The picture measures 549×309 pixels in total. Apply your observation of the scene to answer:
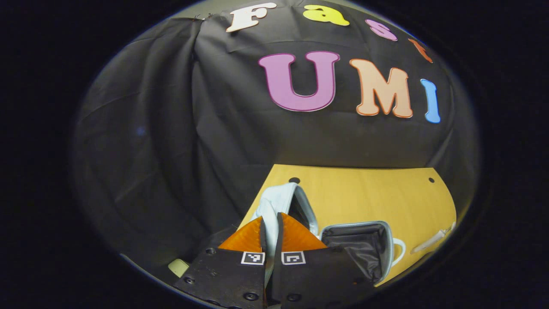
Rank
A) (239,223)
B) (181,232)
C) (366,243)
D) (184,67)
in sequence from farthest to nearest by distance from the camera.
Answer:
(239,223) → (181,232) → (184,67) → (366,243)

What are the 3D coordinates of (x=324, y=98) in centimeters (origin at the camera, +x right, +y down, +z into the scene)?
(19.7, -25.7, 47.1)

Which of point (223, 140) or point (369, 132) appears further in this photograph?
point (223, 140)

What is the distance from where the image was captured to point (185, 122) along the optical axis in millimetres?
576

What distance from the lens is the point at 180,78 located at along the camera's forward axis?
46.4 cm

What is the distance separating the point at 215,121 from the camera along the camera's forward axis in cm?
64.1

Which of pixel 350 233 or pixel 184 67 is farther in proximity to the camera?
pixel 184 67

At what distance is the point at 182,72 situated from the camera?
456 millimetres

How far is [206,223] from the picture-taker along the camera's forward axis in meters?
0.737

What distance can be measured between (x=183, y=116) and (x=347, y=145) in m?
0.810

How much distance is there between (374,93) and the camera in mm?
378

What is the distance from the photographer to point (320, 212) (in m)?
0.438

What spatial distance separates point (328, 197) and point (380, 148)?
0.368 m

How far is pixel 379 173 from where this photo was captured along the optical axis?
1.848 feet

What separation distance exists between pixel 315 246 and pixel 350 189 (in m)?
0.540

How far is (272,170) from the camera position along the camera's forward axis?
28.21 inches

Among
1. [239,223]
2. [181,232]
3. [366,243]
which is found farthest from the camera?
[239,223]

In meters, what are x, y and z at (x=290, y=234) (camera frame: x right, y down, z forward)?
(0.013, 0.071, 0.093)

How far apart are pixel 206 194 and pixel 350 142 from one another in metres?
0.855

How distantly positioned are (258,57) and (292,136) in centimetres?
43.7

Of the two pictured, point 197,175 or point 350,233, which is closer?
point 350,233

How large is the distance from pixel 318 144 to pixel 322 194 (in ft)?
0.841

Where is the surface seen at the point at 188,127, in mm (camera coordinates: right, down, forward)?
(-441, -168, 594)
